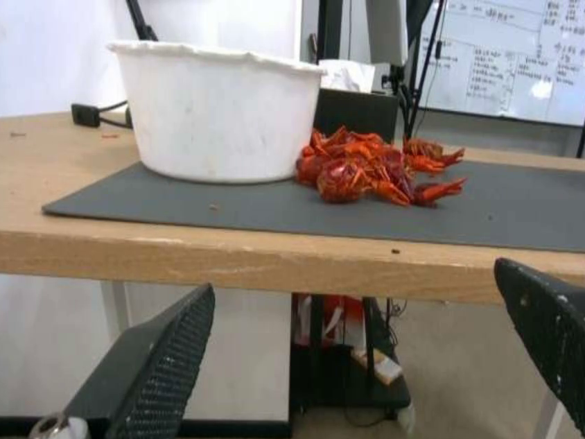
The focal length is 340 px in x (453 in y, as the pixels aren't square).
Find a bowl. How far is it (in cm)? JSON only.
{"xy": [213, 114], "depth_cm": 29.9}
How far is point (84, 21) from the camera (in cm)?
73.8
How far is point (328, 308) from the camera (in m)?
1.210
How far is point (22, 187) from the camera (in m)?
0.278
